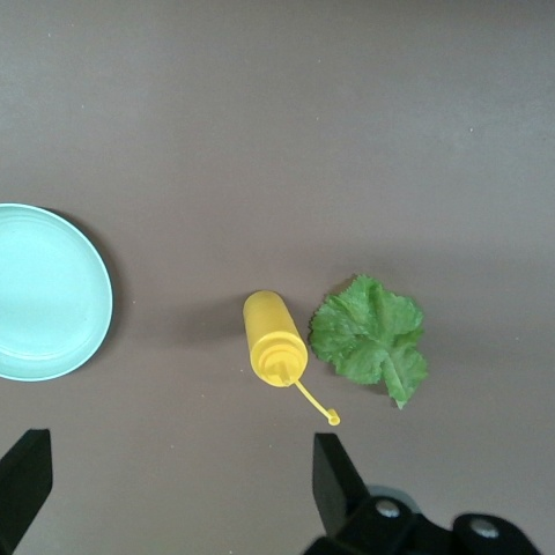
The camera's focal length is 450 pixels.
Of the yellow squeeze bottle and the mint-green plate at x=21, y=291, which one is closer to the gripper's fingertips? The yellow squeeze bottle
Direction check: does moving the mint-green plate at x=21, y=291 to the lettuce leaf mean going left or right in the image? Right
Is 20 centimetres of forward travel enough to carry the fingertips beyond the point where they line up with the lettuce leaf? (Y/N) N
